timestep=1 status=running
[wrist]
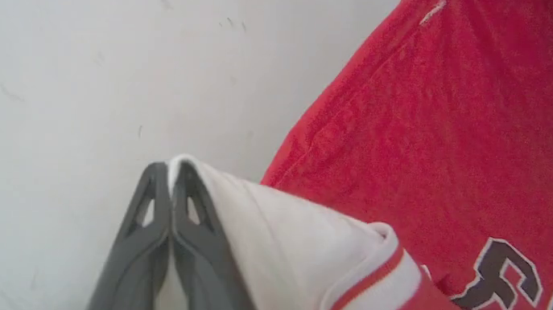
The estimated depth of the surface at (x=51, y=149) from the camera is four hundred six millimetres.
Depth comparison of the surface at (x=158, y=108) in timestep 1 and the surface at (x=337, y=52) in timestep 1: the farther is the surface at (x=337, y=52) in timestep 1.
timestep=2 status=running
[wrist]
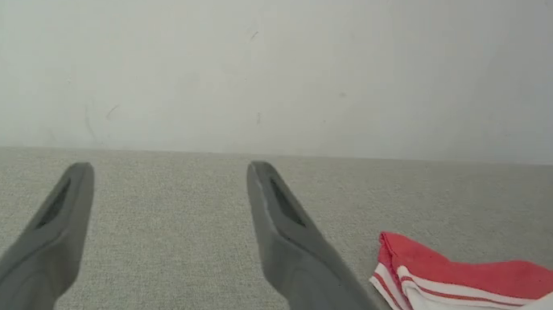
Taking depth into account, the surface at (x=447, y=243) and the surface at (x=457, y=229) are twenty-nine millimetres apart.
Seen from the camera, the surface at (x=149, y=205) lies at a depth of three hundred forty-nine millimetres.
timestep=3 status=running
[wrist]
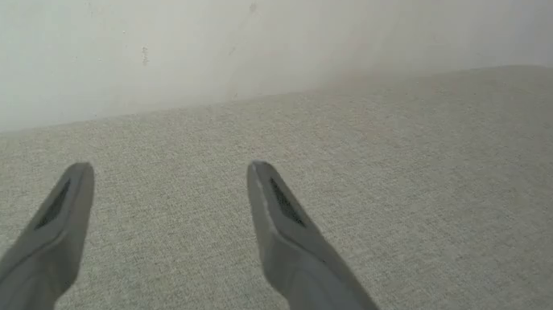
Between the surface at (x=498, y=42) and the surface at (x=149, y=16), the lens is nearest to the surface at (x=149, y=16).
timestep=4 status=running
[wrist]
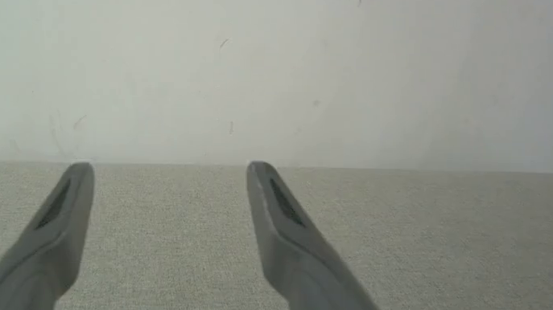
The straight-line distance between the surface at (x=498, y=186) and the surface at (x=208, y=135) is three hundred fifty-four millimetres.
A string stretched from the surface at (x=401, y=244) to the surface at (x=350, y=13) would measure three hundred twenty-four millimetres.
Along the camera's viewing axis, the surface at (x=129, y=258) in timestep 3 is one hundred seventy-five millimetres out.
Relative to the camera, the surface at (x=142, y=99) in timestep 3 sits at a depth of four hundred nineteen millimetres.
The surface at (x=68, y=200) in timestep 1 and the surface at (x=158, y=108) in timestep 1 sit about one hundred fifty-four millimetres from each other.
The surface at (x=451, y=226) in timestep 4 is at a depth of four hundred two millimetres.
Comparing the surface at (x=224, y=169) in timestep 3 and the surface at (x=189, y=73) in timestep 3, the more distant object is the surface at (x=189, y=73) in timestep 3.
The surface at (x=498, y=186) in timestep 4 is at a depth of four hundred ninety-three millimetres.
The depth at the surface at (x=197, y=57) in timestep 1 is four hundred sixty-three millimetres.
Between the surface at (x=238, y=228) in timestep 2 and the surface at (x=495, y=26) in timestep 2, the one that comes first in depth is the surface at (x=238, y=228) in timestep 2.
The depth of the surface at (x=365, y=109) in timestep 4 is six hundred forty-one millimetres.
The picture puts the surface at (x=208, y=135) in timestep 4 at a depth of five hundred eighty-seven millimetres.
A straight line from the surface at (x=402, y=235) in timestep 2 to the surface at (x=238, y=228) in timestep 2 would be one hundred twenty-seven millimetres long.
